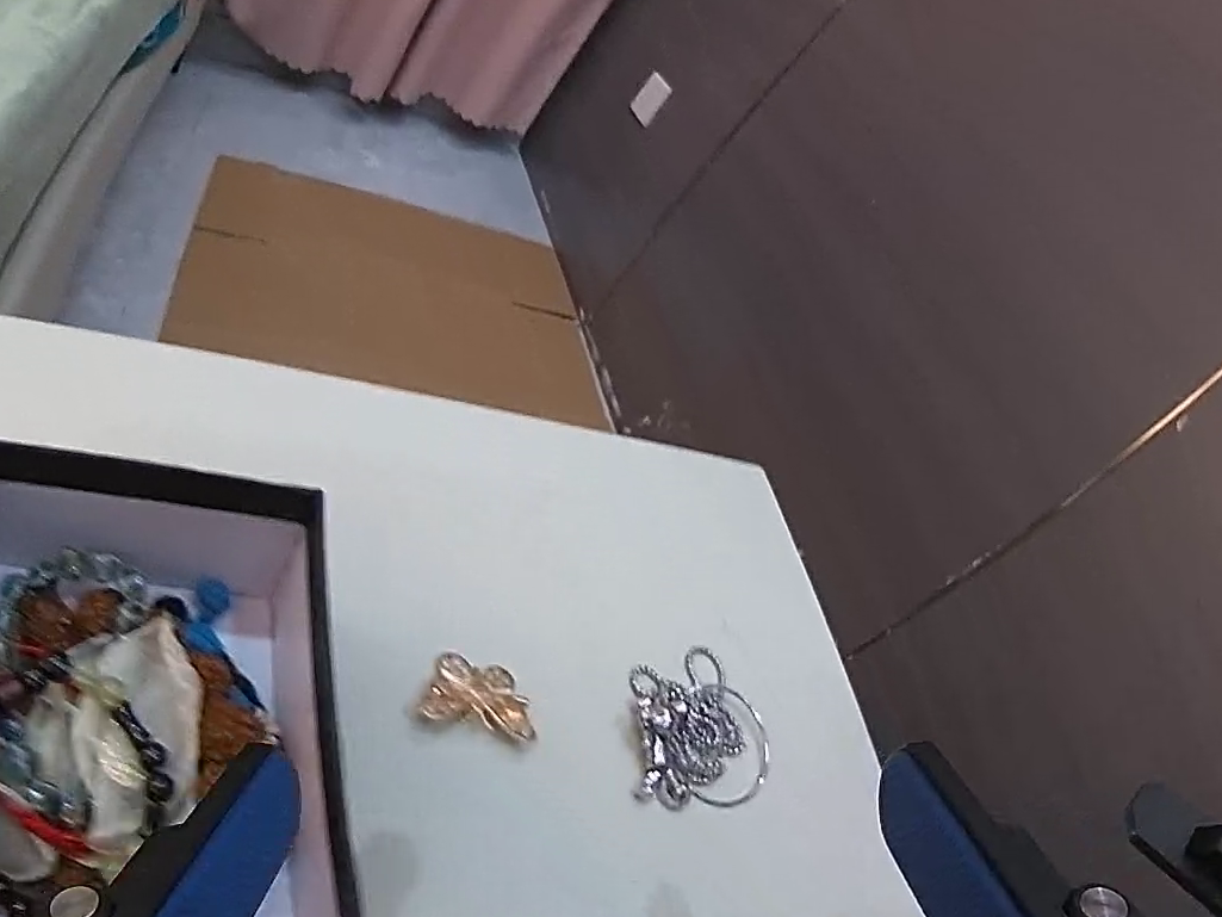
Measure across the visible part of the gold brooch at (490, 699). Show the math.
Actual size ≈ 3.6 cm
Opposite edges: (426, 684), (529, 709)
Size in the image = √((529 − 426)² + (709 − 684)²) = 106 px
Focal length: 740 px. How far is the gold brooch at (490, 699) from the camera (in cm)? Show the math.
Distance = focal length × actual size / size in the image = 740 × 3.6 / 106 = 25.1 cm
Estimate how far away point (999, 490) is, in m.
0.61
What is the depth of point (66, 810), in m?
0.13
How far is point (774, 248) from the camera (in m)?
0.88
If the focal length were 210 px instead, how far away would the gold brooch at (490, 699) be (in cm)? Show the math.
Distance = focal length × actual size / size in the image = 210 × 3.6 / 106 = 7.1 cm
